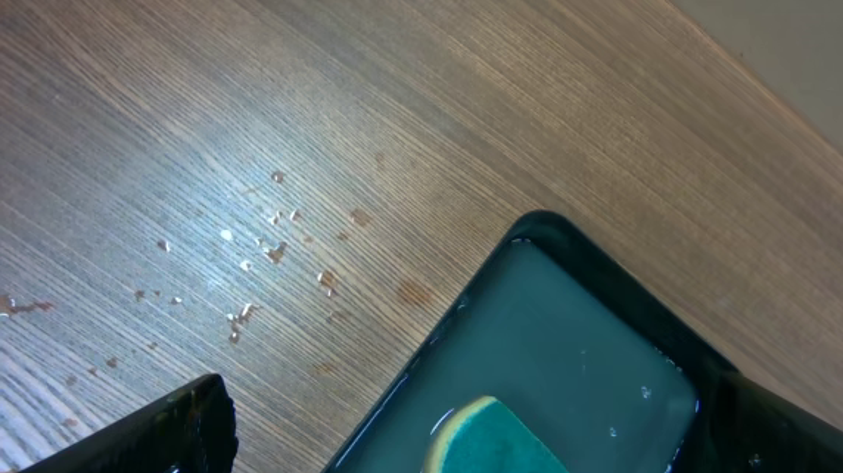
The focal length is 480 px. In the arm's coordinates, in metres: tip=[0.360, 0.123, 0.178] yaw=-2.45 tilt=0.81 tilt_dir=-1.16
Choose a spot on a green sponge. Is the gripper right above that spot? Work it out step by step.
Green sponge: at (490, 459)
Spot straight below the gripper: (378, 389)
Gap right in the image: about 0.055 m
Gap up in the image: about -0.034 m
Image right, in the arm's axes = (cos(yaw), sin(yaw)) = (cos(-2.45), sin(-2.45)) = (-0.770, -0.638)
Image up, in the arm's axes = (-sin(yaw), cos(yaw)) = (0.638, -0.770)
Move = gap right * image right + gap up * image up = 0.055 * (-0.770, -0.638) + (-0.034) * (0.638, -0.770) = (-0.064, -0.009) m
New position = tip + move = (0.360, 0.123) + (-0.064, -0.009) = (0.296, 0.114) m
Length of the move = sqrt((-0.064)^2 + (-0.009)^2) = 0.065 m
Lined up (within 0.02 m)? 0.065 >= 0.02, so no
